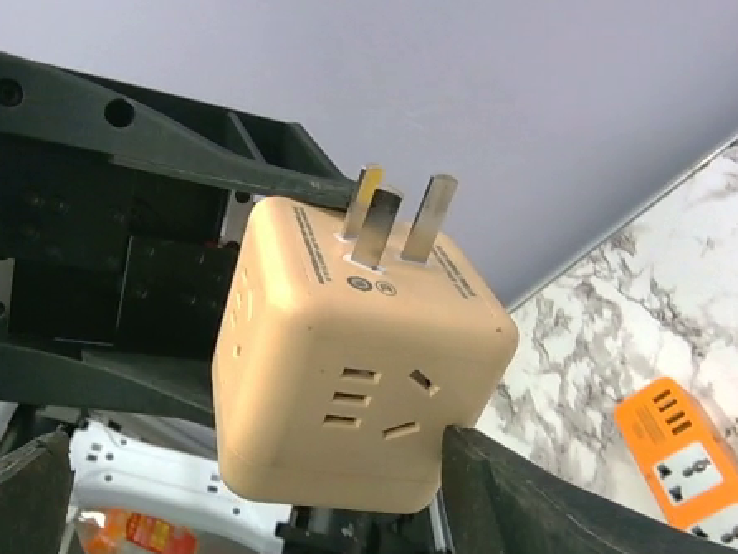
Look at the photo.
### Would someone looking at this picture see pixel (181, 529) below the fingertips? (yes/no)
yes

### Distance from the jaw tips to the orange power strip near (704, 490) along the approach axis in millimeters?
around 110 mm

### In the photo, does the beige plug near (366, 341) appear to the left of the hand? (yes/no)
no

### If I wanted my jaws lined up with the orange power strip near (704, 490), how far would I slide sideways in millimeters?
264 mm right

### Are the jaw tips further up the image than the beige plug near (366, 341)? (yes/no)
no

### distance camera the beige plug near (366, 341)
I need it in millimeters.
around 125 mm

